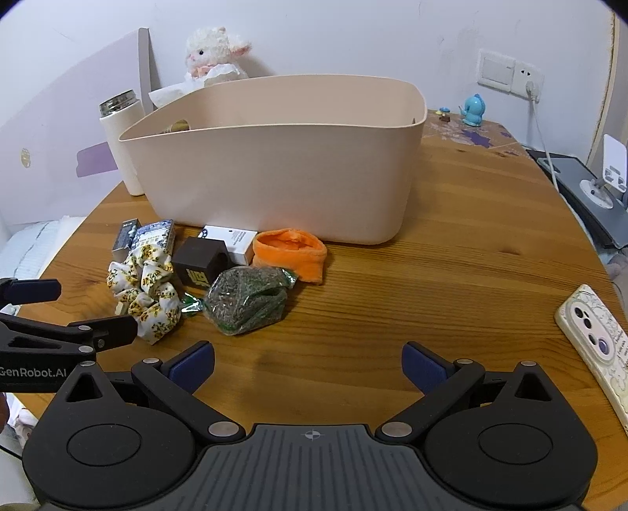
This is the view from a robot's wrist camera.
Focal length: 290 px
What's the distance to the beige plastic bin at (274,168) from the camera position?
The depth of the beige plastic bin at (274,168) is 8.0 in.
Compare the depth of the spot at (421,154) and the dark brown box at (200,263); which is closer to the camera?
In this photo, of the spot at (421,154) and the dark brown box at (200,263), the one closer to the camera is the dark brown box at (200,263).
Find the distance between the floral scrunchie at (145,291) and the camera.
From where the picture was taken, the floral scrunchie at (145,291) is about 8.2 in away.
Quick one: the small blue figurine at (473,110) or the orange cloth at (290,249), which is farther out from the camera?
Comparing the small blue figurine at (473,110) and the orange cloth at (290,249), the more distant object is the small blue figurine.
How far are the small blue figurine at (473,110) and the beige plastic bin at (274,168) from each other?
The distance from the small blue figurine at (473,110) to the beige plastic bin at (274,168) is 19.9 in.
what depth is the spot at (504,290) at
The camera sees the spot at (504,290) at a depth of 8.6 in.
